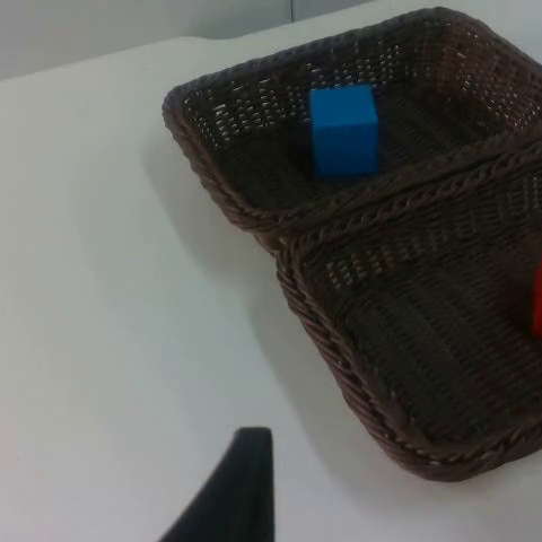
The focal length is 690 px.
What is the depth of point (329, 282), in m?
0.476
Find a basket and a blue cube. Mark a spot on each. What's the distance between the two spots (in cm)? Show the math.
Basket: pixel (409, 290), depth ≈ 49.1 cm
Blue cube: pixel (344, 119), depth ≈ 53.0 cm
Difference across the image ≈ 13.8 cm
Depth difference = 53.0 - 49.1 = 3.9 cm
Distance = √(difference across the image² + depth difference²) = √(13.8² + 3.9²) = 14.3 cm
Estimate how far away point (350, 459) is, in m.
0.422
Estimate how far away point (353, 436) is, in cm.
43.2
